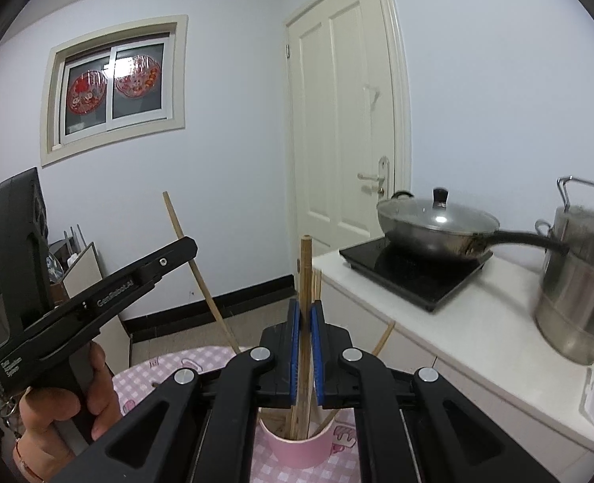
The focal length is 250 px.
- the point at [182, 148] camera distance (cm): 130.8
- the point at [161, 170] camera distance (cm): 128.5
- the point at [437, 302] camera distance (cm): 36.7
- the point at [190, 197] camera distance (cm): 142.1
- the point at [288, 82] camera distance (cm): 138.5
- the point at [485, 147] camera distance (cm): 53.9
